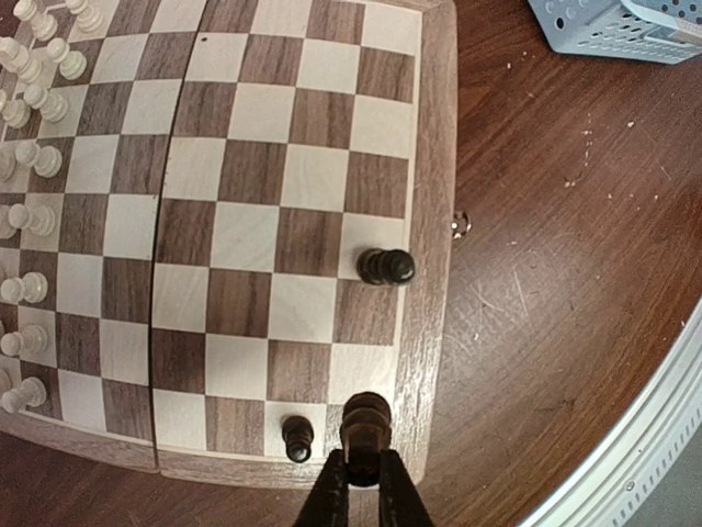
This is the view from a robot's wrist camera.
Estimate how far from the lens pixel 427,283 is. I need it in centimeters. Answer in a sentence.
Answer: Relative to the camera, pixel 427,283 sits at a depth of 17.8 cm.
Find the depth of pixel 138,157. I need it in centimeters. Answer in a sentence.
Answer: Seen from the camera, pixel 138,157 lies at a depth of 15.2 cm.
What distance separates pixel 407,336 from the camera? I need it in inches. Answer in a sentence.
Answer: From where the picture was taken, pixel 407,336 is about 7.0 in away.
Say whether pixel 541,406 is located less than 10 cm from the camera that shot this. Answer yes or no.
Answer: No
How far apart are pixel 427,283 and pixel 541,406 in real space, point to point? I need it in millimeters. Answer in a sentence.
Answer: distance from pixel 427,283 to pixel 541,406 is roughly 131 mm
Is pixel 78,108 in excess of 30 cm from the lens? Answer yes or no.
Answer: No
